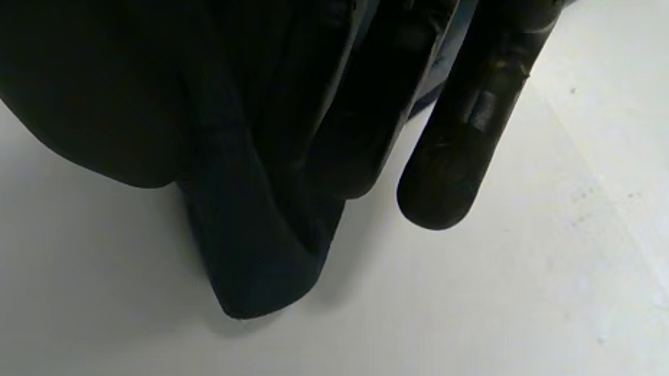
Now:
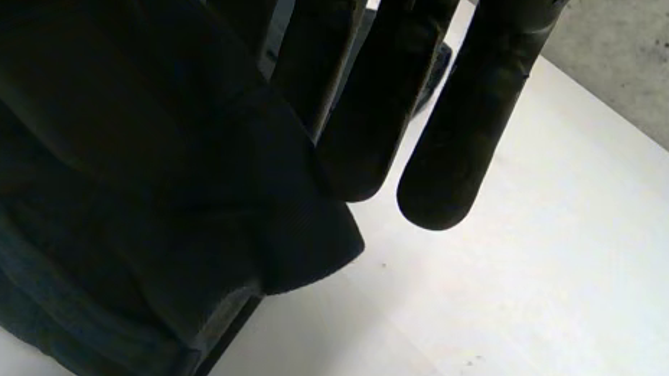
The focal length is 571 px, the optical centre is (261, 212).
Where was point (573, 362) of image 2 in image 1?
out of view
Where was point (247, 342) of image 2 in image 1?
hidden
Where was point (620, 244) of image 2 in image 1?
out of view
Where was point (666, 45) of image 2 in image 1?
out of view
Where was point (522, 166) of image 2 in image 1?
out of view
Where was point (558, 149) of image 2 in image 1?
out of view
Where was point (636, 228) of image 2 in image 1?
out of view
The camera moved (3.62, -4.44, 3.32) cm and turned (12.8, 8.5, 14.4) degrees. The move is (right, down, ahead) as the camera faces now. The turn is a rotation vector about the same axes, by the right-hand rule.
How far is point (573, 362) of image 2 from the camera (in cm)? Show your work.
Same point in image 1: out of view, so can't triangulate
Depth ≈ 24.6 cm
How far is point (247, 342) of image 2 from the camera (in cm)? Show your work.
Same point in image 1: hidden, so can't triangulate
Depth ≈ 17.9 cm
